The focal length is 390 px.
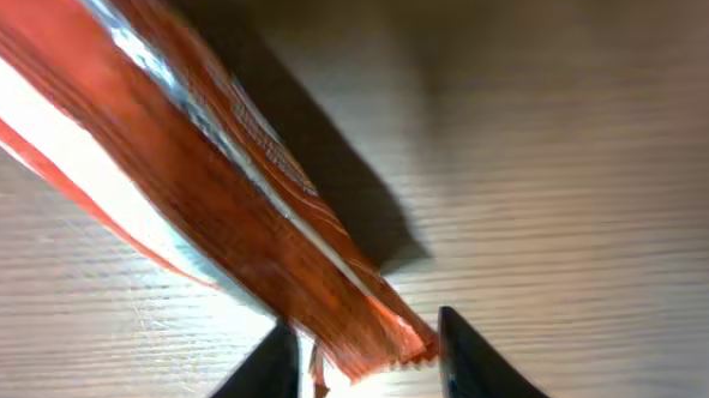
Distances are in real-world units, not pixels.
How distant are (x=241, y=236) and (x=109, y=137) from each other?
0.118 feet

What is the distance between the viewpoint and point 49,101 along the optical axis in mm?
78

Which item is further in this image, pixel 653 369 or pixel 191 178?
pixel 653 369

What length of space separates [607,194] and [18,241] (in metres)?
0.182

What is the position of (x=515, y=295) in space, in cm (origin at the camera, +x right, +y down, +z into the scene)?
(6.1, 3.6, 14.5)

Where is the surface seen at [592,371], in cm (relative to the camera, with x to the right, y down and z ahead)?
(10.9, 7.9, 17.6)

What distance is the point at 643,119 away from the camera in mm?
114

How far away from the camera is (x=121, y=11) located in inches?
3.06

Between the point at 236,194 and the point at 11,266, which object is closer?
the point at 236,194

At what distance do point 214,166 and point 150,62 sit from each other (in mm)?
25

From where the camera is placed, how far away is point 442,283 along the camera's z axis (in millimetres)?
138

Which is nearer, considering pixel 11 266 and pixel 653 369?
pixel 11 266

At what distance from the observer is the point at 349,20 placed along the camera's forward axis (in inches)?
3.69

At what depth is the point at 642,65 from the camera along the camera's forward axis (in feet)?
0.348

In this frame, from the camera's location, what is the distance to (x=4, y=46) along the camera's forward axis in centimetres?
7.3

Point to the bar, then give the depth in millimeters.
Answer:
(217,169), 92 millimeters

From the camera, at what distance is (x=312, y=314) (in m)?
0.108

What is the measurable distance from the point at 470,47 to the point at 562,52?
0.025 meters
